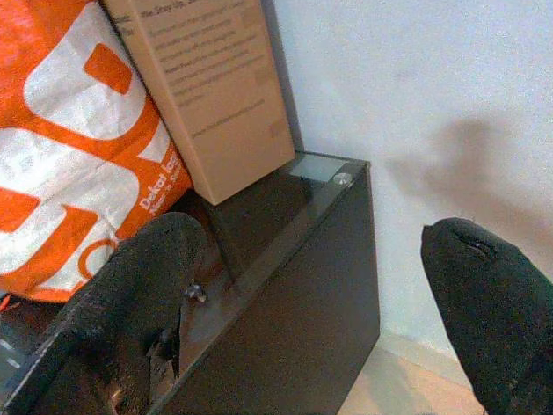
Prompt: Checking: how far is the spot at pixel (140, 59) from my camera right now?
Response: I'd estimate 45.8 cm.

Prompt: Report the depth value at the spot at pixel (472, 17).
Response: That's 39.6 cm.

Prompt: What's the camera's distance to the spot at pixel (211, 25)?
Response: It's about 45.5 cm away.

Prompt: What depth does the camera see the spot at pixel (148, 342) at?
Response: I'd estimate 7.0 cm.

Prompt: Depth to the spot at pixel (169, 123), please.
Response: I'd say 51.0 cm.

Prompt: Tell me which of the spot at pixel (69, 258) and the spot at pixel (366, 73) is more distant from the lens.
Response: The spot at pixel (366, 73) is further.

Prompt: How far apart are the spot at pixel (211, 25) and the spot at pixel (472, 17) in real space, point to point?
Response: That's roughly 30.9 cm.

